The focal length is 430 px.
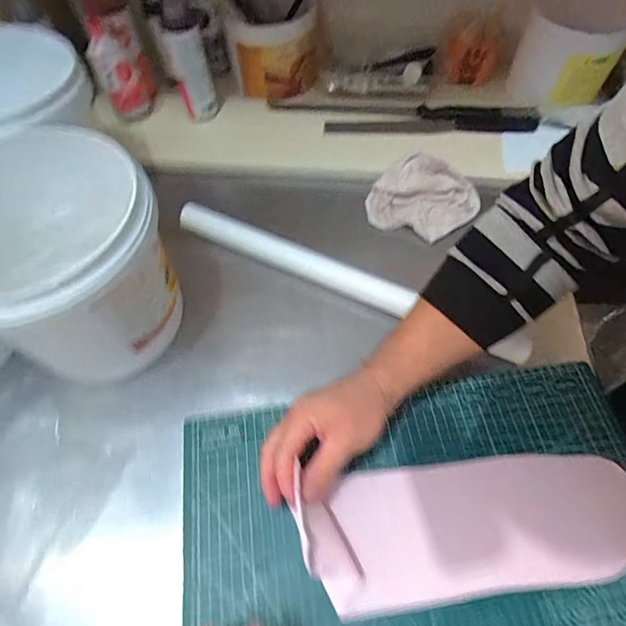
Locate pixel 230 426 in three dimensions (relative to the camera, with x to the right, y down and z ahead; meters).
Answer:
(-0.086, 0.119, 0.446)

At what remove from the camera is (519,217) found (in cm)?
35.4

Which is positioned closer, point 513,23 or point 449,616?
point 449,616

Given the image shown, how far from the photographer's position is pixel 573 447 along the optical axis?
42.7cm

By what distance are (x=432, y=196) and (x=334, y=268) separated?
0.592 ft

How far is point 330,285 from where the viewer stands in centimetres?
53.4

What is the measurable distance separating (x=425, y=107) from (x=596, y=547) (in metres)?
0.635

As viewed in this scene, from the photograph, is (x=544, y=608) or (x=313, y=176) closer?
(x=544, y=608)

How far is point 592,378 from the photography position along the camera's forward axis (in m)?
0.467

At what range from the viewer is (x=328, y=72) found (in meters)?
0.739

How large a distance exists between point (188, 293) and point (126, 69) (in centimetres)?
34.4

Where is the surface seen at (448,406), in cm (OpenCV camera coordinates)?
(14.5, 10.0, 45.6)

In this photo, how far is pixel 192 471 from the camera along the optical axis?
0.431 meters

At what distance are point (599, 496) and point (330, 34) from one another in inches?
28.39

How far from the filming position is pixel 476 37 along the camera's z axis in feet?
2.229

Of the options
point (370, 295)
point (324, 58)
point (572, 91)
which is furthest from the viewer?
point (324, 58)

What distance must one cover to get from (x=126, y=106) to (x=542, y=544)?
0.803 m

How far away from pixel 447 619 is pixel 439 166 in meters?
0.521

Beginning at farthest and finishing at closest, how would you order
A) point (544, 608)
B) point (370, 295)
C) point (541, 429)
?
point (370, 295) > point (541, 429) > point (544, 608)

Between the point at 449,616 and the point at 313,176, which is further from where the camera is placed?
the point at 313,176

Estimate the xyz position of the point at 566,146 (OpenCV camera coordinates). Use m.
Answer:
(0.193, -0.127, 0.325)

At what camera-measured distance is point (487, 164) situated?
2.294ft

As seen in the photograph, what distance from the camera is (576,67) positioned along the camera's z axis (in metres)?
0.616
